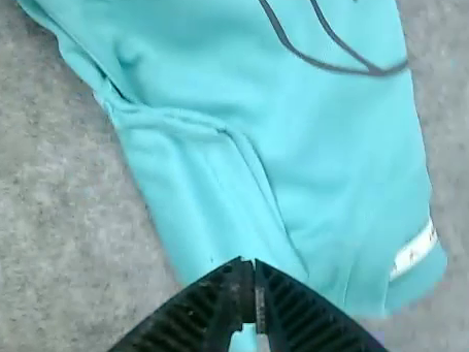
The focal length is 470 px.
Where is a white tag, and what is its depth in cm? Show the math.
Pixel: (424, 242)
Edge pixels: (390, 277), (434, 229)
Apparent size = √((434 − 390)² + (277 − 229)²) = 65 px
Real size ≈ 3.3 cm
Depth = focal length × real size ÷ apparent size = 470 × 3.3 ÷ 65 = 23.9 cm
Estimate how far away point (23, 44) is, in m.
0.200
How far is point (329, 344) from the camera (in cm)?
9.8
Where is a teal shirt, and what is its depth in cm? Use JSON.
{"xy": [255, 91], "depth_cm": 22.1}
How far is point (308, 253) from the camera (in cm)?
24.9
